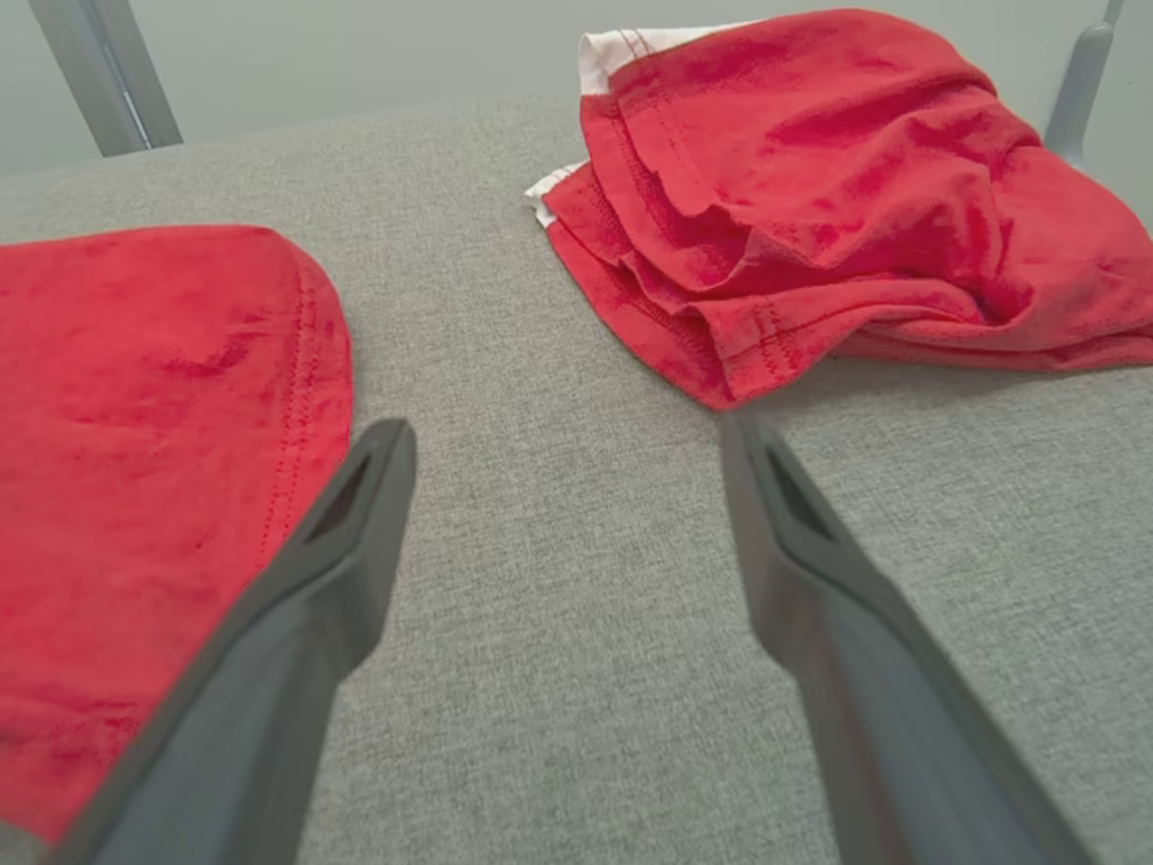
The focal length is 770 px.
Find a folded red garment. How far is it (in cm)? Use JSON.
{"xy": [851, 195], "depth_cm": 22.5}
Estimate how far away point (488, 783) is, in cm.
15.5
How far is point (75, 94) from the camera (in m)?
0.658
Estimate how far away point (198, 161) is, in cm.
38.2
